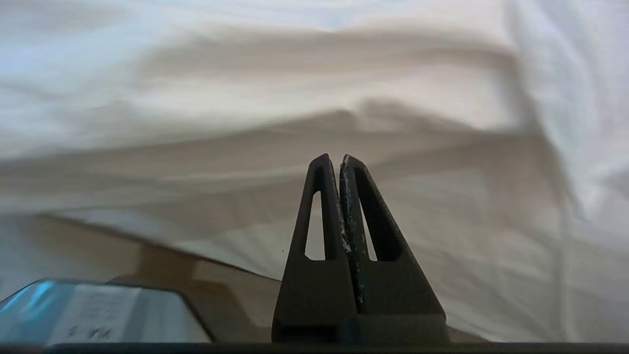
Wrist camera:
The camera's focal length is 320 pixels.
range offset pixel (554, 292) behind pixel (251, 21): 18 centimetres
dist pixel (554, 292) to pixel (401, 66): 29 centimetres
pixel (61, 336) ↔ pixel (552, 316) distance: 68 centimetres
